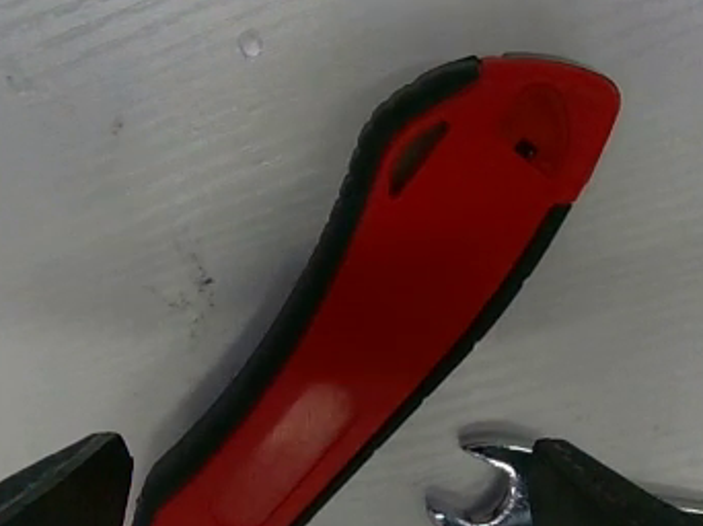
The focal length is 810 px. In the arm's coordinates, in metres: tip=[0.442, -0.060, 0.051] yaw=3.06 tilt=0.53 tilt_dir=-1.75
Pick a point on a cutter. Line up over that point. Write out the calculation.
Cutter: pixel (385, 331)
Spot straight below the gripper: (324, 435)
Error right in the image ≈ 0.011 m
Error up in the image ≈ 0.022 m
Image right, in the arm's axes = (cos(yaw), sin(yaw)) = (cos(3.06), sin(3.06)) = (-0.997, 0.082)
Image up, in the arm's axes = (-sin(yaw), cos(yaw)) = (-0.082, -0.997)
Move = error right · image right + error up · image up = 0.011 · (-0.997, 0.082) + 0.022 · (-0.082, -0.997) = (-0.013, -0.021) m
Target = tip + move = (0.442, -0.060) + (-0.013, -0.021) = (0.429, -0.081) m
Length of the move = √((-0.013)² + (-0.021)²) = 0.025 m
Lined up already (within 0.02 m)? 0.025 ≥ 0.02, so no
